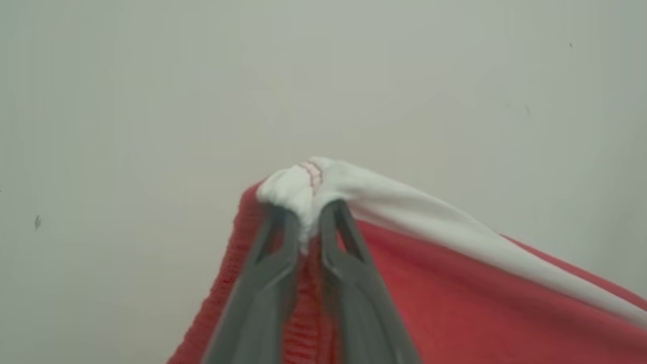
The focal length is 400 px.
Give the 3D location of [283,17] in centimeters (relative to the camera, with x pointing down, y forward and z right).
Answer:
(-15.6, 36.7, -3.7)

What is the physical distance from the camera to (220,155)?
0.365m

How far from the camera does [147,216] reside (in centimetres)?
32.1

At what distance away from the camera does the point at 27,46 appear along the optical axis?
0.861ft

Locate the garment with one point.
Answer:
(502,336)

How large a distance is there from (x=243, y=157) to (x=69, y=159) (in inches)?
6.04

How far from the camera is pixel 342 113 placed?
1.403ft

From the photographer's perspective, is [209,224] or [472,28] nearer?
[209,224]

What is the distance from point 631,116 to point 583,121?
0.095 meters

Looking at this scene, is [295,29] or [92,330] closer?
[92,330]

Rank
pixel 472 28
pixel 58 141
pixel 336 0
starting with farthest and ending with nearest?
pixel 472 28 > pixel 336 0 > pixel 58 141

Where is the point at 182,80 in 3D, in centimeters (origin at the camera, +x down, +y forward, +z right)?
(-8.9, 33.5, -12.3)

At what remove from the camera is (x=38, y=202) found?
0.247m

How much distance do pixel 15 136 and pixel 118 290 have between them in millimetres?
134

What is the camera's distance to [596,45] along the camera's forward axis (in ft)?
1.780

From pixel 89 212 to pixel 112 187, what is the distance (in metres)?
0.029

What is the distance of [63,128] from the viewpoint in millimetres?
266

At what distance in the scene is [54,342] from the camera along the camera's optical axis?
0.268 metres
